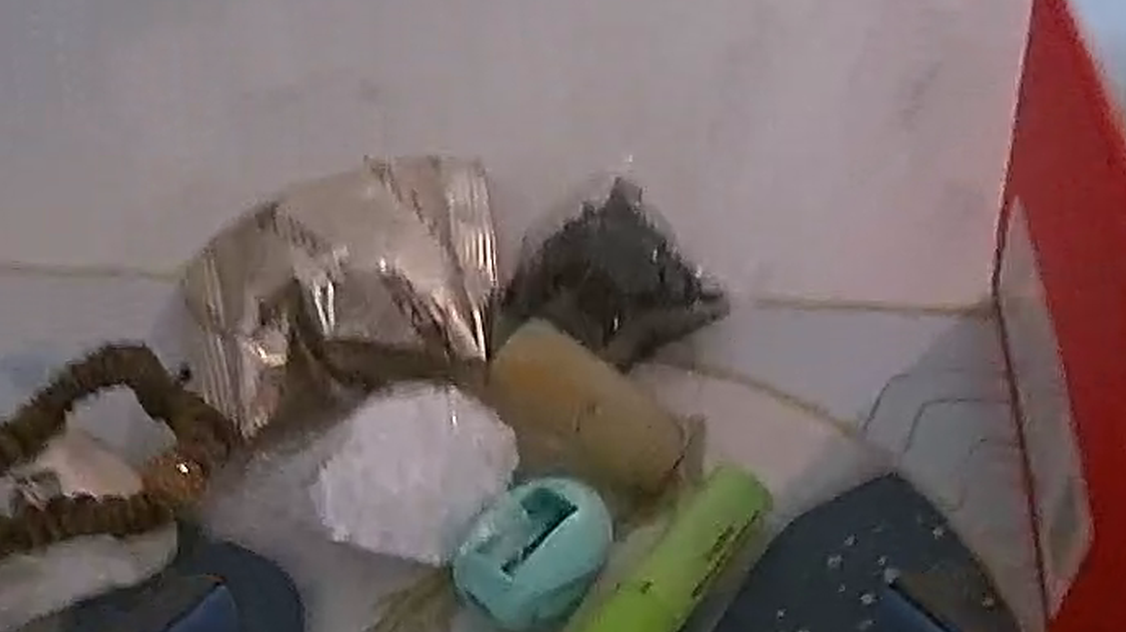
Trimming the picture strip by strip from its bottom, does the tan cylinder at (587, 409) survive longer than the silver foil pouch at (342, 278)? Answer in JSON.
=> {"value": "no"}
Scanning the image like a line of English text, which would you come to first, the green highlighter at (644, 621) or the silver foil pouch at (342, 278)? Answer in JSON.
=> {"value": "the silver foil pouch"}
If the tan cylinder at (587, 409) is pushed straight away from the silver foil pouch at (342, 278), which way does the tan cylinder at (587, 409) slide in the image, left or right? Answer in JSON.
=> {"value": "right"}
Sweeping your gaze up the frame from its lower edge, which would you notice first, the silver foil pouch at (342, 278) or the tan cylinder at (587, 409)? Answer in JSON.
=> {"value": "the tan cylinder"}
